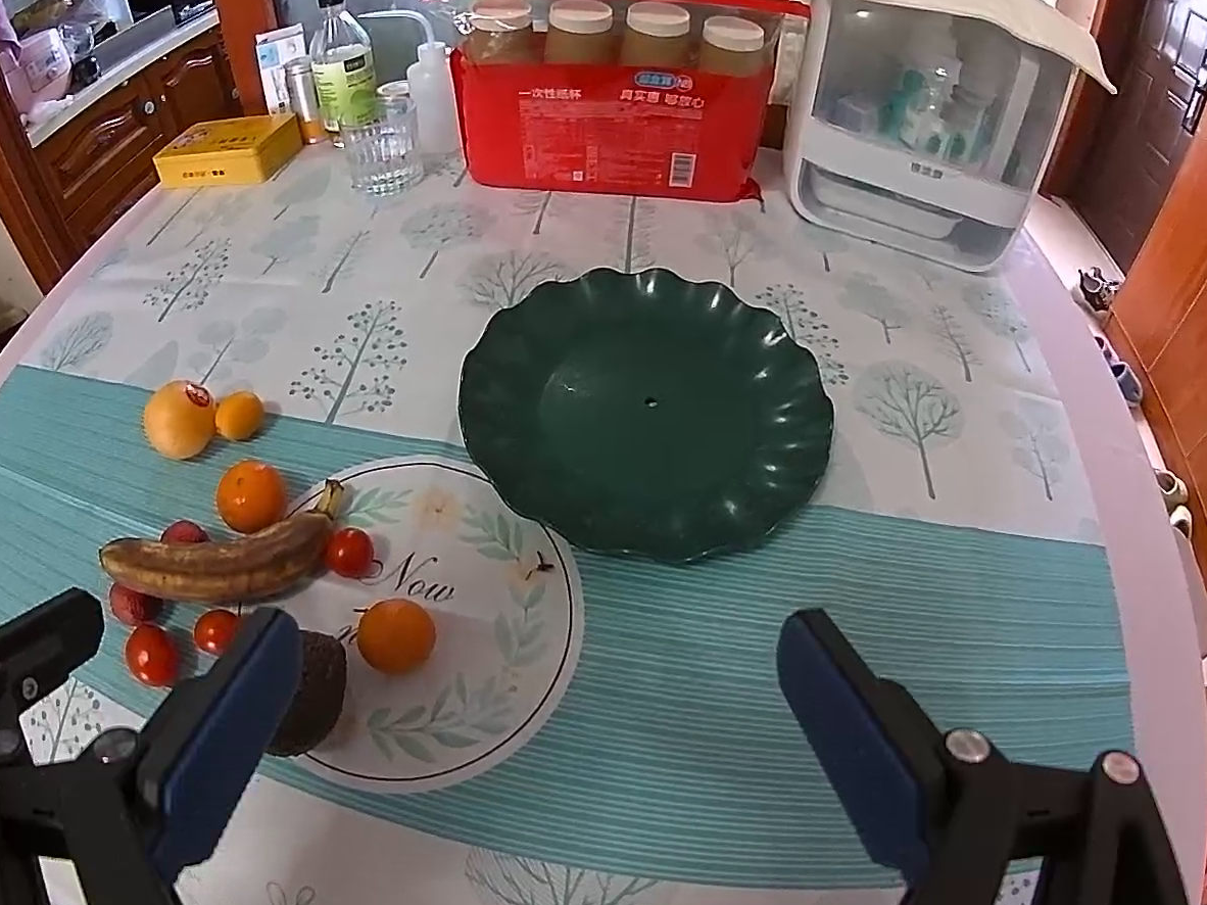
Rotating the image by a full turn, which half holds the small orange seen at x=250, y=497, right or left?
left

For a narrow frame that holds only half the photo, right or left, which half should go in so the small orange seen at x=250, y=497 is excluded?
right

